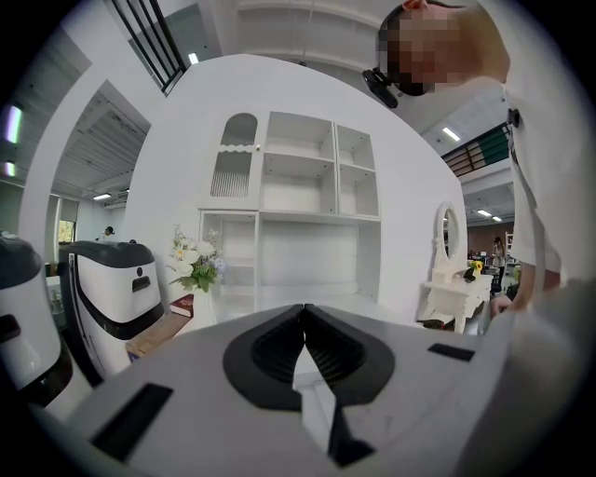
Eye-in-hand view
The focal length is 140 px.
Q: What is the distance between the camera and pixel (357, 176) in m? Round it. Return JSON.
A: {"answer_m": 0.87}
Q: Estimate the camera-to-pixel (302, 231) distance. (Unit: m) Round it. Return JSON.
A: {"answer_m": 0.96}
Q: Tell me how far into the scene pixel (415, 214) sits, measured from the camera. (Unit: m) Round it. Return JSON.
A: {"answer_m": 1.07}
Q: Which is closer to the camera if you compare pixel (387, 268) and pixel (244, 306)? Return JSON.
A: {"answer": "pixel (244, 306)"}
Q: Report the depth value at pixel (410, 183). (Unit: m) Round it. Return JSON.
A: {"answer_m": 1.08}
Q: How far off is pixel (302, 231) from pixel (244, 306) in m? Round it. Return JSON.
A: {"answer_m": 0.59}
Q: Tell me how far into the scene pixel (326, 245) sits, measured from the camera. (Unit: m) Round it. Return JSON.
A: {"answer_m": 0.98}
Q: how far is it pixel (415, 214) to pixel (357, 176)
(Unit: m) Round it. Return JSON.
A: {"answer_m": 0.74}
